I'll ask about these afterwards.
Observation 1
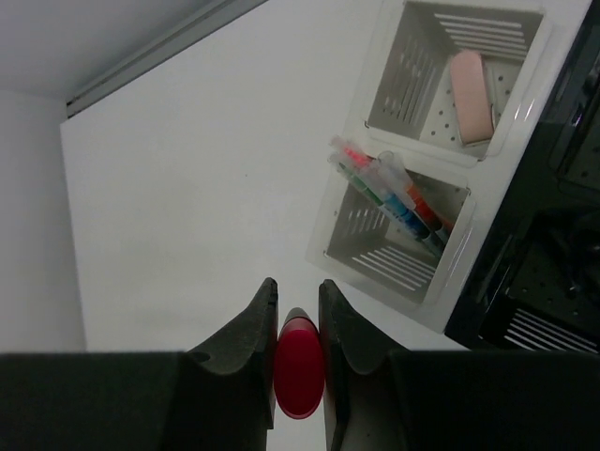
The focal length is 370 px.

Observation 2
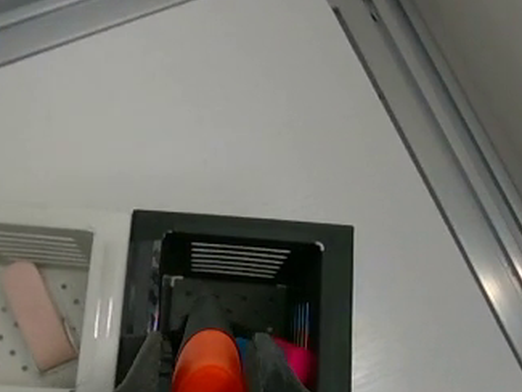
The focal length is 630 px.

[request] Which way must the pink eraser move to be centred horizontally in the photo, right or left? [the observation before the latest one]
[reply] Left
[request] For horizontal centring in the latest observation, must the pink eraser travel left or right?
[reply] Right
